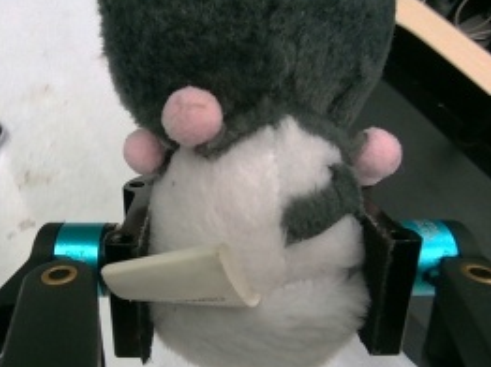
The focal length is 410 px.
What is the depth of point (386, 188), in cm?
26.2
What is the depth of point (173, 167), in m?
0.08
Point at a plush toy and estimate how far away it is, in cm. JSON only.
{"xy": [246, 44], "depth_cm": 7.1}
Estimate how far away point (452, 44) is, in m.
0.38
